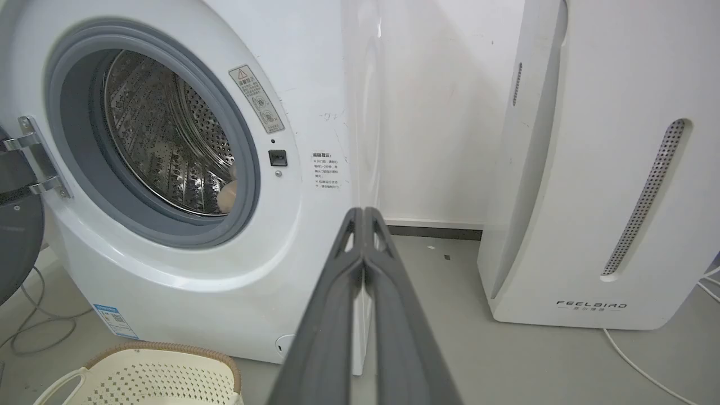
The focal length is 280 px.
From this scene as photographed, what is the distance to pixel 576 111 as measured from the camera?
0.41 metres

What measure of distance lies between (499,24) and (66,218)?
1.01 m

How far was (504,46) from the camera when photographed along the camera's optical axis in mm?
695

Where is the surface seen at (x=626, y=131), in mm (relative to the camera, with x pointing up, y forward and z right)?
(105, 402, 405)

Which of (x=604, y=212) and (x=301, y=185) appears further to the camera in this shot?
(x=604, y=212)

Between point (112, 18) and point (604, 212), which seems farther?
point (604, 212)

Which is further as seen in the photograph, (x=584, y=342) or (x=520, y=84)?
(x=584, y=342)

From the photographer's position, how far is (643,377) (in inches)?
20.98

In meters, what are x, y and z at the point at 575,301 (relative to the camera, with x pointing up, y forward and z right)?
(-0.221, 0.585, 0.471)

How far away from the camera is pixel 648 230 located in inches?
18.50

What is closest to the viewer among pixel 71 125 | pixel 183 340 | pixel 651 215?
pixel 71 125

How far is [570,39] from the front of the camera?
1.217ft

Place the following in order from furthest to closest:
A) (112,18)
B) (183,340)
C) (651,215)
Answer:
1. (183,340)
2. (651,215)
3. (112,18)

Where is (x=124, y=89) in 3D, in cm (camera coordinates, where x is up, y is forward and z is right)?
(25.0, 60.3, -53.0)

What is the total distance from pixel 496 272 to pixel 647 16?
0.52 metres

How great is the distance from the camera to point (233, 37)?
0.29 meters

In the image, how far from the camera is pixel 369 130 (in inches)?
20.73

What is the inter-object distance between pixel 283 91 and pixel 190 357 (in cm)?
49.0

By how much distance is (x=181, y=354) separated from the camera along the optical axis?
483 mm

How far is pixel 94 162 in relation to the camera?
0.45 metres

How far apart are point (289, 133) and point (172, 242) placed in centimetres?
31.1

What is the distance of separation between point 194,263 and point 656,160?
2.580ft

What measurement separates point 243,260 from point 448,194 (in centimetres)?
66.1
